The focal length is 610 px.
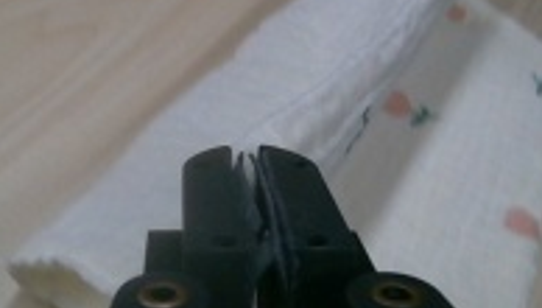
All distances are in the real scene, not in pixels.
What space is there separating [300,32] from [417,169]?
0.09m

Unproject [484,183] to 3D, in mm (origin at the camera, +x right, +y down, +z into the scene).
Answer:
(89, 13, 273)

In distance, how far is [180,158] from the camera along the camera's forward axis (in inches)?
8.88

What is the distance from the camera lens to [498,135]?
0.29 m

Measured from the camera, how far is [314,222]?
84mm

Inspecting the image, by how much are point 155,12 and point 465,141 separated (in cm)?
15.1

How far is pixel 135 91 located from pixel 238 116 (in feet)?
0.14

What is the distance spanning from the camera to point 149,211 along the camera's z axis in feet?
0.68

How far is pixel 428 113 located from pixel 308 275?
0.23m

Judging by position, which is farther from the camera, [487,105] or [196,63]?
[487,105]

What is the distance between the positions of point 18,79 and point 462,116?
0.20 m

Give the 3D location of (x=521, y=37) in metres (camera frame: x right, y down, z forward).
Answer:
(0.135, -0.064, 0.354)

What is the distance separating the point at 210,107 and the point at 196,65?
0.03 m

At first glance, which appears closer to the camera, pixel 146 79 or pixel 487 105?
pixel 146 79

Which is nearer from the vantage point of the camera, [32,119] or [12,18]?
[32,119]

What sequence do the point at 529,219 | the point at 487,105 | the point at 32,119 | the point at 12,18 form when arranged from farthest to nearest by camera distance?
the point at 487,105
the point at 529,219
the point at 12,18
the point at 32,119

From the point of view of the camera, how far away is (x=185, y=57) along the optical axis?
0.864ft

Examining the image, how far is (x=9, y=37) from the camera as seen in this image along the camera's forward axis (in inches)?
9.35

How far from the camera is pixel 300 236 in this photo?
0.08 metres

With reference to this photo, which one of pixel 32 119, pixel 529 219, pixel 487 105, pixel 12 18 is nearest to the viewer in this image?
pixel 32 119

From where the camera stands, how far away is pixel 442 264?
0.779ft

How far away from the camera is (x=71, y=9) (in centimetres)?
25.9

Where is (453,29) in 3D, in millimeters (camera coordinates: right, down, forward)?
(95, -66, 339)
